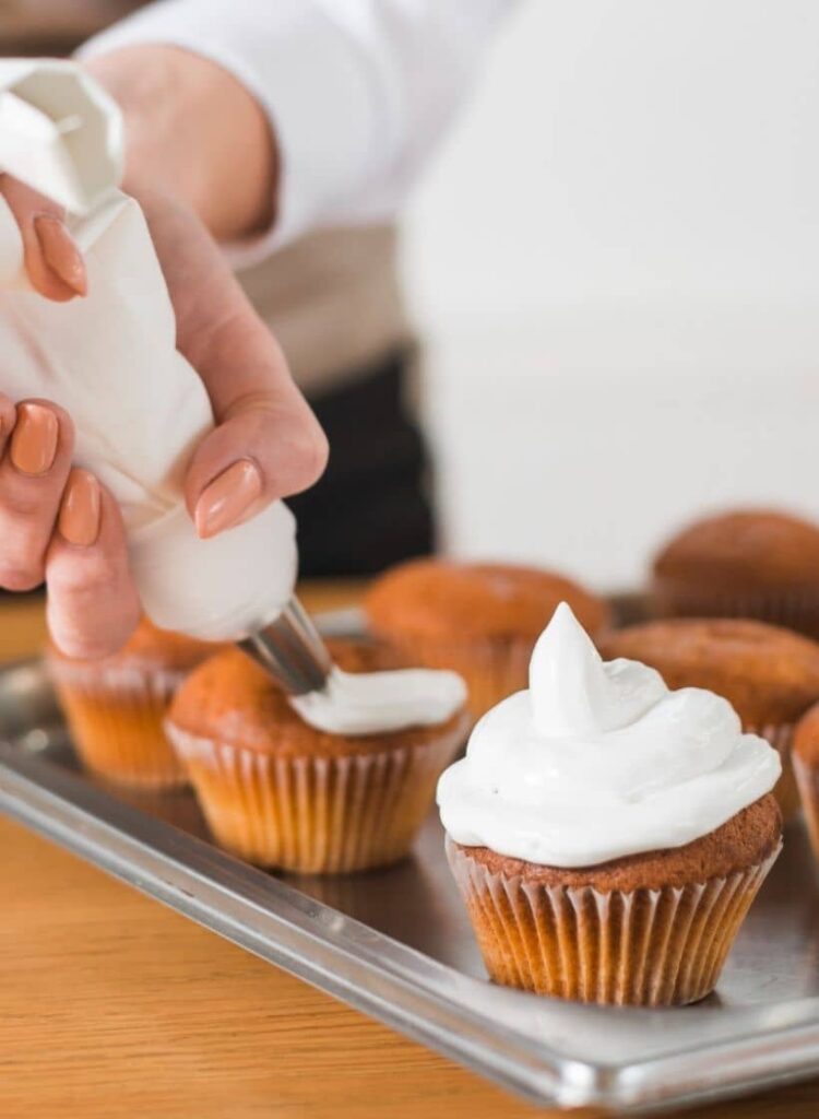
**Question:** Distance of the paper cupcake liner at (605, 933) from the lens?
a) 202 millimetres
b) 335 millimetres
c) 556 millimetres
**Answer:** c) 556 millimetres

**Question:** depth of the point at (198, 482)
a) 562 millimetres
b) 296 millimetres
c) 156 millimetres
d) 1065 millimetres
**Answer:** a) 562 millimetres

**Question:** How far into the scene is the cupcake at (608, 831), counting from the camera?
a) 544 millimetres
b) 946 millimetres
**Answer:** a) 544 millimetres

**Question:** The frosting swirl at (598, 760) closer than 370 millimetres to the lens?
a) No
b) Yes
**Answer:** a) No

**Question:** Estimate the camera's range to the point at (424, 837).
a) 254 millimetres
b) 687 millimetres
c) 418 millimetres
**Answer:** b) 687 millimetres

